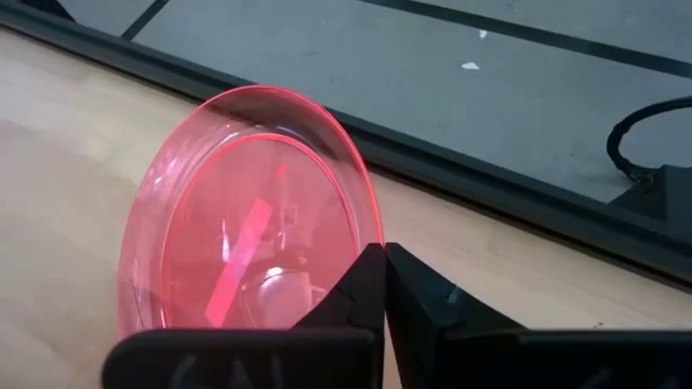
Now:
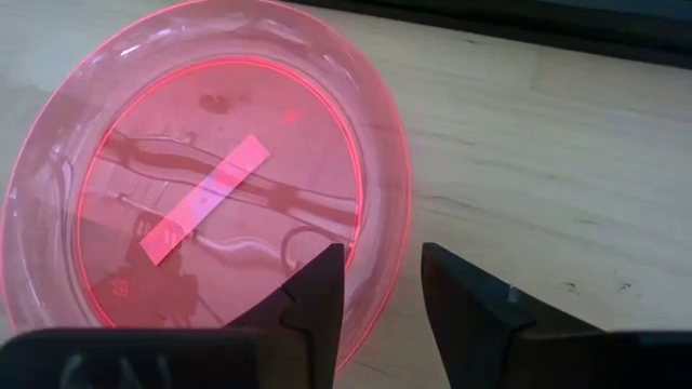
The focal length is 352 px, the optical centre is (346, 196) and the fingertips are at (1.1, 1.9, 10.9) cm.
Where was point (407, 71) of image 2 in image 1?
[404, 220]
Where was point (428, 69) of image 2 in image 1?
[419, 222]
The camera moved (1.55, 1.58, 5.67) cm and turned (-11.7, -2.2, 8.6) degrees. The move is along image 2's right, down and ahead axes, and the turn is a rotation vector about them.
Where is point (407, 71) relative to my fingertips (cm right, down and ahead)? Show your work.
Match in image 1: (404, 220)
Lens distortion: small
With the camera's turn undone = (404, 220) rotated by (11.7, 2.2, -8.6) degrees = (416, 138)
Shift in y = 138 - 71 = 67 px
Pixels from centre = 138 - 196 = -58 px
Depth = (focal length * move down - pixels from centre * move ahead) / shift = (352 * 1.58 - (-58) * 5.67) / 67 = (556.16 - (-328.86)) / 67 = 885.02 / 67 = 13.2 cm
Right of the camera = (x - centre x) * depth / focal length = (407 - 346) * 13.2 / 352 = 2.3 cm
Down from the camera = (y - centre y) * depth / focal length = (71 - 196) * 13.2 / 352 = -4.7 cm
From the fingertips = (right, down, depth) - fingertips = (2.3, -4.7, 13.2) - (1.1, 1.9, 10.9) = (1.2, -6.6, 2.3) cm
Between the fingers? no
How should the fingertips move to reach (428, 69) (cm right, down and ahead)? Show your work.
Match in image 1: (419, 222)
Lens distortion: small
With the camera's turn undone = (419, 222) rotated by (11.7, 2.2, -8.6) degrees = (432, 137)
Shift in y = 137 - 69 = 68 px
Pixels from centre = 137 - 196 = -59 px
Depth = (focal length * move down - pixels from centre * move ahead) / shift = (352 * 1.58 - (-59) * 5.67) / 68 = (556.16 - (-334.53)) / 68 = 890.69 / 68 = 13.1 cm
Right of the camera = (x - centre x) * depth / focal length = (428 - 346) * 13.1 / 352 = 3.1 cm
Down from the camera = (y - centre y) * depth / focal length = (69 - 196) * 13.1 / 352 = -4.7 cm
From the fingertips = (right, down, depth) - fingertips = (3.1, -4.7, 13.1) - (1.1, 1.9, 10.9) = (2.0, -6.6, 2.2) cm
Between the fingers? no
